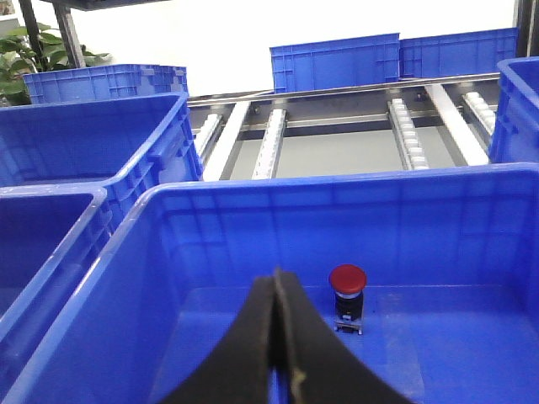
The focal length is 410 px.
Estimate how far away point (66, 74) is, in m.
1.562
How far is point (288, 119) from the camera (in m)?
1.119
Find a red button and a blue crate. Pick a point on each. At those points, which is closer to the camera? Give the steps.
Red button: at (347, 278), depth ≈ 43.7 cm
Blue crate: at (367, 59), depth ≈ 139.9 cm
Comparison: 43.7 < 139.9
Answer: red button
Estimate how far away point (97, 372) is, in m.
0.350
